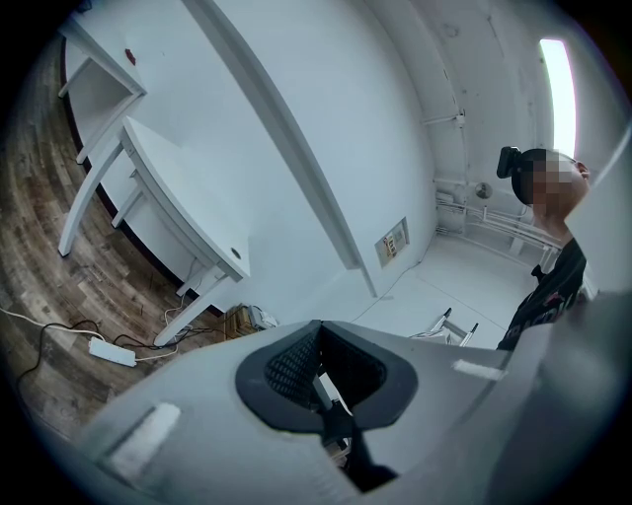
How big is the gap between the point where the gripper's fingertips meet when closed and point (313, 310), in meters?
1.643

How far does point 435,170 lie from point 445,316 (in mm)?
1862

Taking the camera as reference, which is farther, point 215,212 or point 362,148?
point 362,148

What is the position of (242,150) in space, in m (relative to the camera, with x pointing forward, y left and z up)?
(0.830, 0.507, 0.653)

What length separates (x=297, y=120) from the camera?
30.77 inches

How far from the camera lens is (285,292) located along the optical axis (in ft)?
4.544

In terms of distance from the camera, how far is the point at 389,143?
114.7 centimetres

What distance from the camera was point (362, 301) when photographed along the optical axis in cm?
188.2

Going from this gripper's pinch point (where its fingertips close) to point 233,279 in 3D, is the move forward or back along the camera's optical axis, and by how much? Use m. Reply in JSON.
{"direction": "forward", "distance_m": 0.460}

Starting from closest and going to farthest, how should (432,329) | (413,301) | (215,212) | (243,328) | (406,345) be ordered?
(406,345) < (215,212) < (243,328) < (432,329) < (413,301)

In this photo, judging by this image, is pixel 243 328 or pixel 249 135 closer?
pixel 249 135

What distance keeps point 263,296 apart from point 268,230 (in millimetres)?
619

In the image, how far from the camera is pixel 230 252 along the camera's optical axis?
22.04 inches

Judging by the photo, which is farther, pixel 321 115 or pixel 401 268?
pixel 401 268

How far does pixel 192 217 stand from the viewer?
0.410 meters

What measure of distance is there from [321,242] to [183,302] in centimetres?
126.3

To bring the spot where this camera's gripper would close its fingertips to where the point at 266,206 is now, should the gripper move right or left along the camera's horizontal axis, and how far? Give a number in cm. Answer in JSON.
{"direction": "left", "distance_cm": 39.2}

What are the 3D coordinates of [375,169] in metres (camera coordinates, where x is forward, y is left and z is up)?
(1.177, -0.499, 0.694)

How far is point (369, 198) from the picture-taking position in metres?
1.256

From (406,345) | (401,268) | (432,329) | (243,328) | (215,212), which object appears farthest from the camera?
(401,268)

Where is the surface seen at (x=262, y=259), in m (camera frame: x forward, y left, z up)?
(1.176, 0.460, -0.095)

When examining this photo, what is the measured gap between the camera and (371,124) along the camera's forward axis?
3.299ft

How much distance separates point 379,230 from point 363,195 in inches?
16.91

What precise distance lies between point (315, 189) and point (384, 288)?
155.6 centimetres

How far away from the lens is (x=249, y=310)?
3.778 ft

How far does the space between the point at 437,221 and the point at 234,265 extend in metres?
2.750

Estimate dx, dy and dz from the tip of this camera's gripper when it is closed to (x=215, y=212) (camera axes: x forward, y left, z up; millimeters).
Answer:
(581, 551, 243)
